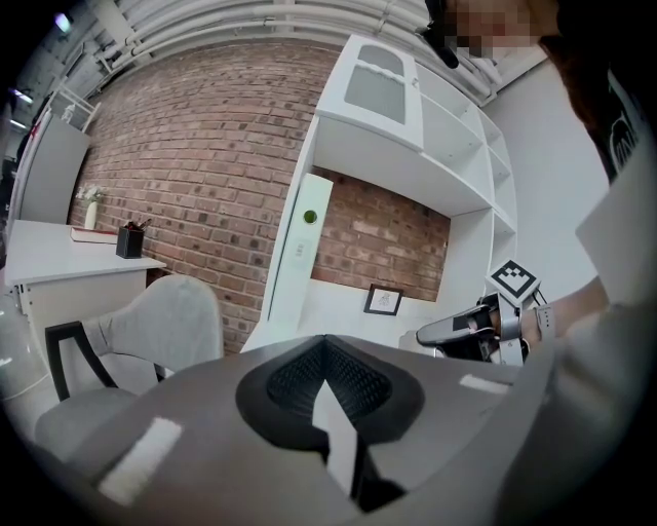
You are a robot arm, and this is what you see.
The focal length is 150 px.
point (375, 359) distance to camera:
7 centimetres
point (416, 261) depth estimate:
70 centimetres
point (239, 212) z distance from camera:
57 centimetres
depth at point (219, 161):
54 centimetres
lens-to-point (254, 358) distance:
7 centimetres
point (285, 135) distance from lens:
58 centimetres
